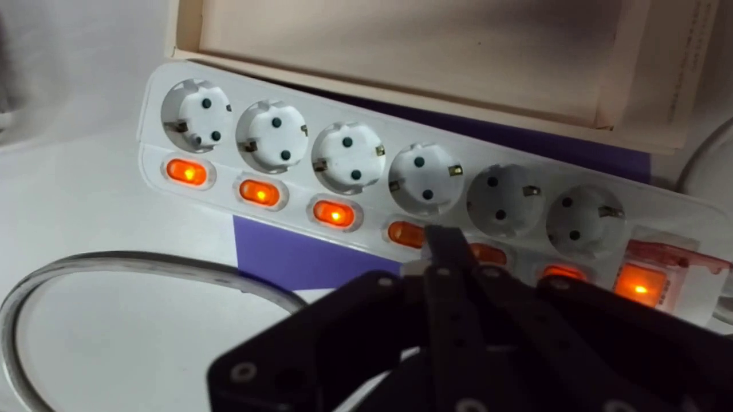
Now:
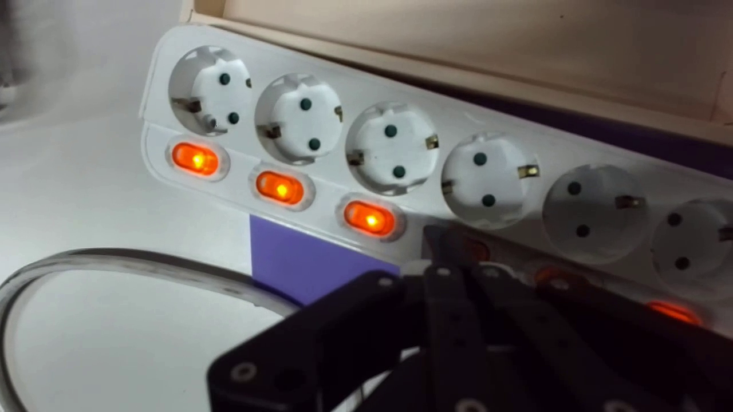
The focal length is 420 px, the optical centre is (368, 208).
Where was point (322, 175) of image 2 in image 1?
[293, 180]
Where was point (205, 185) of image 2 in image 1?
[196, 193]
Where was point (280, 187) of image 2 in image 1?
[260, 192]
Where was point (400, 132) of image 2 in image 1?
[354, 143]
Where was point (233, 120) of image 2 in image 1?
[216, 137]
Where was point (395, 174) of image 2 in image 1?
[353, 176]
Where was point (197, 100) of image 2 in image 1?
[183, 122]
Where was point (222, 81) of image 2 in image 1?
[204, 105]
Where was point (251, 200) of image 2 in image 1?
[236, 204]
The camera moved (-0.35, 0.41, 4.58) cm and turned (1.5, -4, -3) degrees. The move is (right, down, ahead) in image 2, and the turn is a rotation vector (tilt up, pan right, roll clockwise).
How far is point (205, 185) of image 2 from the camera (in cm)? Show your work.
Match in image 1: (196, 193)
Lens distortion: small
Corrected for the turn = (196, 193) rotated by (-1.5, 4, 3) degrees = (230, 196)
Disparity in x = 230 - 205 = 25 px
Pixels from centre = 230 - 368 = -138 px
Depth = (focal length × move right - pixels from centre × move ahead) / disparity = (420 × (-0.35) - (-138) × 4.58) / 25 = (-147 - (-632.04)) / 25 = 485.04 / 25 = 19.4 cm
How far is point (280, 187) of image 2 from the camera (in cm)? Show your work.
Match in image 1: (260, 192)
Lens distortion: small
Corrected for the turn = (260, 192) rotated by (-1.5, 4, 3) degrees = (291, 198)
Disparity in x = 291 - 280 = 11 px
Pixels from centre = 291 - 368 = -77 px
Depth = (focal length × move right - pixels from centre × move ahead) / disparity = (420 × (-0.35) - (-77) × 4.58) / 11 = (-147 - (-352.66)) / 11 = 205.66 / 11 = 18.7 cm
